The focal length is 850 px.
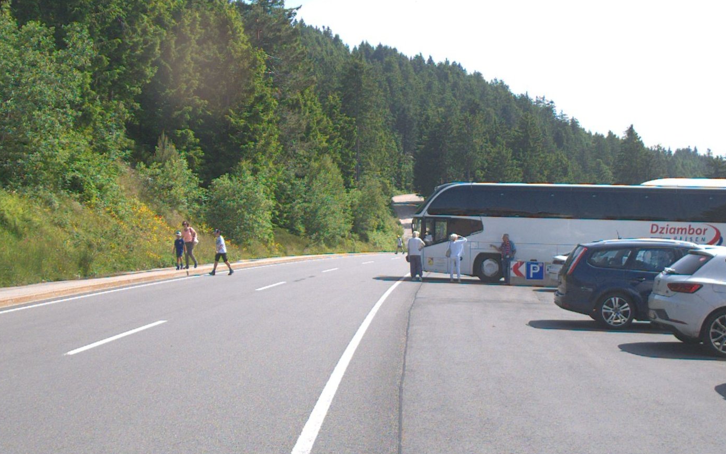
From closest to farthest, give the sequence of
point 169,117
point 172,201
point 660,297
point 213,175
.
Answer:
1. point 660,297
2. point 172,201
3. point 169,117
4. point 213,175

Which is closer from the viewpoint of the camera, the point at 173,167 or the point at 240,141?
the point at 173,167

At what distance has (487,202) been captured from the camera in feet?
99.4

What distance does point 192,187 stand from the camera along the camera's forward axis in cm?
5018

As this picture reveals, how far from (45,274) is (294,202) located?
4343cm

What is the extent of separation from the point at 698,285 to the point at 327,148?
228 ft

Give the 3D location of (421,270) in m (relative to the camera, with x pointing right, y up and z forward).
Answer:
(2.04, -1.45, 29.73)

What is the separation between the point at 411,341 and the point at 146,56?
3875 cm

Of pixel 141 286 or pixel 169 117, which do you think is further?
pixel 169 117

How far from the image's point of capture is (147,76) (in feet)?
155

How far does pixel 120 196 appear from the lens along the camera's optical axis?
3695 cm

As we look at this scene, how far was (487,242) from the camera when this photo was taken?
30226 millimetres

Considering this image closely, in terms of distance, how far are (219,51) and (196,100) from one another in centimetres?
570

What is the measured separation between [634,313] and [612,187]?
15.6 metres

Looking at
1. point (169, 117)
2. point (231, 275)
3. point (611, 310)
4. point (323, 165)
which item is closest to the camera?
point (611, 310)

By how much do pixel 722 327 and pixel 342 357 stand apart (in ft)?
17.2

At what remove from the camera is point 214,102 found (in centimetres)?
5642

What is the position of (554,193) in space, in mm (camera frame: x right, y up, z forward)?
(6718, 1106, 29893)

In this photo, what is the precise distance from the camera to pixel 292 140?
2717 inches

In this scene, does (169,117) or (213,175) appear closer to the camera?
(169,117)

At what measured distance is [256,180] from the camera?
55415 mm

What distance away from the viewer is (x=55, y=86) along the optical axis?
29.7 meters

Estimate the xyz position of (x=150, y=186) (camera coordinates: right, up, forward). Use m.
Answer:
(-10.60, 1.93, 41.99)
